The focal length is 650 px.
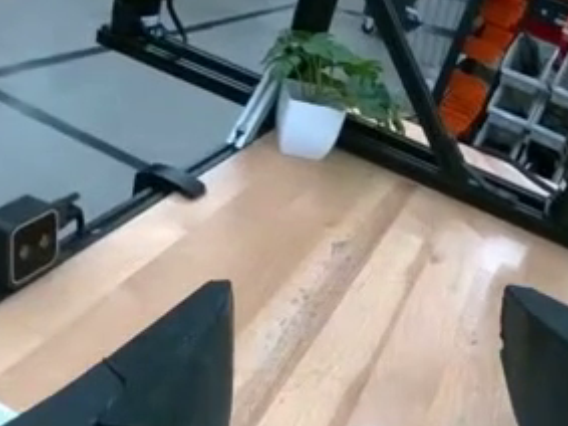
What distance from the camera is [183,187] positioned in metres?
0.60

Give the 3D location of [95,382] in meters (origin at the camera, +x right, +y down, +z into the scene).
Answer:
(-0.020, 0.018, 0.070)

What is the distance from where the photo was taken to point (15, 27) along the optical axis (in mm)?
3143

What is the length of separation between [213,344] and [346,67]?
2.156 feet

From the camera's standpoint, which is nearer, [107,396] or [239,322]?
[107,396]

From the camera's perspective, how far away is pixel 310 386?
1.438ft

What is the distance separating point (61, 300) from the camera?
0.45 meters

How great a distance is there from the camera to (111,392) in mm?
68

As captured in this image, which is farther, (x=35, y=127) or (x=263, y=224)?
(x=35, y=127)

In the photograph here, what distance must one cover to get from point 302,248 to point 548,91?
2.07 meters

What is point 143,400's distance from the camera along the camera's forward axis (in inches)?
2.61

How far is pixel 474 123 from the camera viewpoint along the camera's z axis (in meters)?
2.75

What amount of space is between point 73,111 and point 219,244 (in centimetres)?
219.5

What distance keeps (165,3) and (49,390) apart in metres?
0.61

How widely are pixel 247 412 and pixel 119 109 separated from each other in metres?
2.43

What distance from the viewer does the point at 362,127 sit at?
2.623 feet

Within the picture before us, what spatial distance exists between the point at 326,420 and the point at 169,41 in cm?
62.2

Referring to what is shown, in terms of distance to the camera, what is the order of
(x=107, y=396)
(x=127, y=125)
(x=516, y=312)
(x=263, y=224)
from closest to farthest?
(x=107, y=396) → (x=516, y=312) → (x=263, y=224) → (x=127, y=125)

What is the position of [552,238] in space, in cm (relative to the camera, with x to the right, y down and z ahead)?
(30.7, 2.9, 72.7)

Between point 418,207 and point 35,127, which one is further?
point 35,127

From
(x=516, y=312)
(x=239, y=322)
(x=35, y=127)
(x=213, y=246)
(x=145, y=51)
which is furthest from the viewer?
(x=35, y=127)

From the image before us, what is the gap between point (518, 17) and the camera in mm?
2605

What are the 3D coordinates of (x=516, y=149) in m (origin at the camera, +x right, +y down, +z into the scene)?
(0.905, -0.245, 2.480)
